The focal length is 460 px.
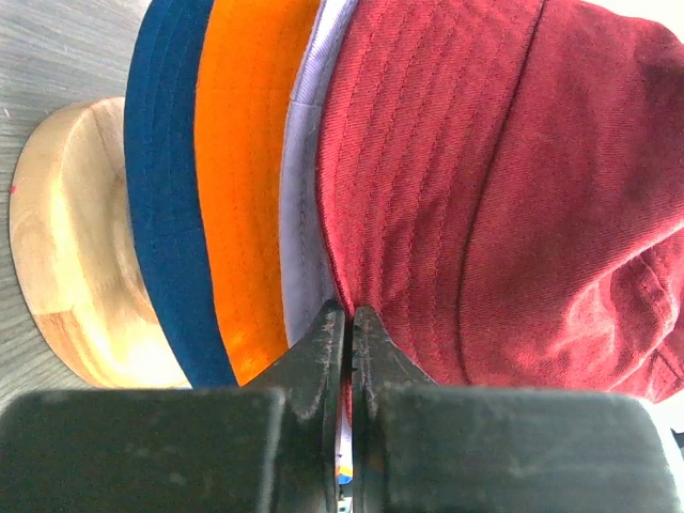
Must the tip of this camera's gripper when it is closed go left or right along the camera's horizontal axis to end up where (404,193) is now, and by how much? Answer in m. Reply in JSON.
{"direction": "right", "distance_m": 0.019}

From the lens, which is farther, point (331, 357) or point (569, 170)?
point (569, 170)

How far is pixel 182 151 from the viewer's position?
151 mm

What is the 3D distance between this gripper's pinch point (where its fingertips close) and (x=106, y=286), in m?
0.115

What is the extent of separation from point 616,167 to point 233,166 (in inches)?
4.68

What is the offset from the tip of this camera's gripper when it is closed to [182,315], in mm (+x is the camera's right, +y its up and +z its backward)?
(-54, -1, -6)

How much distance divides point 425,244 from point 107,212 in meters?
0.146

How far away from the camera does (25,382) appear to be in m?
0.178

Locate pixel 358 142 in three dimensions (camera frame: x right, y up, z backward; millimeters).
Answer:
(5, 33, -136)

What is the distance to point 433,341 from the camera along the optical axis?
0.147 m

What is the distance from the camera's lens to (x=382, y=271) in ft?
0.476

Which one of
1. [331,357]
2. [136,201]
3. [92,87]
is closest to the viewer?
[331,357]

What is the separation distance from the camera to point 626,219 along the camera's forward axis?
0.454 feet

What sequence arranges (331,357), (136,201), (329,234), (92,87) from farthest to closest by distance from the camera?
1. (92,87)
2. (136,201)
3. (329,234)
4. (331,357)

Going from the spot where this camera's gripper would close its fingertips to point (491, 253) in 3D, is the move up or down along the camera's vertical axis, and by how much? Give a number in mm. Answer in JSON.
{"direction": "up", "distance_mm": 20}

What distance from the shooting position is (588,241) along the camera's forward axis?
0.140 m

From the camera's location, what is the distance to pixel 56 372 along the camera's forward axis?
194mm

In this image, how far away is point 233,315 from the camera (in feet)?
0.478

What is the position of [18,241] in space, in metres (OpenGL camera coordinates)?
(-0.127, 0.006, -0.182)

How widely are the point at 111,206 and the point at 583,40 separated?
0.200 m

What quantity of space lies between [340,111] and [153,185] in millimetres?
68

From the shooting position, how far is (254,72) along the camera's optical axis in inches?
5.41

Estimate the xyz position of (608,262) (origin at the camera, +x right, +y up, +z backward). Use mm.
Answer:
(81, -2, -138)

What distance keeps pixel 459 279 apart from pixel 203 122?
92 mm

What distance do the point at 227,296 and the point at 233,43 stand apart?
77mm

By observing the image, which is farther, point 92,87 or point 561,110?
point 92,87

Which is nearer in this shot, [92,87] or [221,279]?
[221,279]
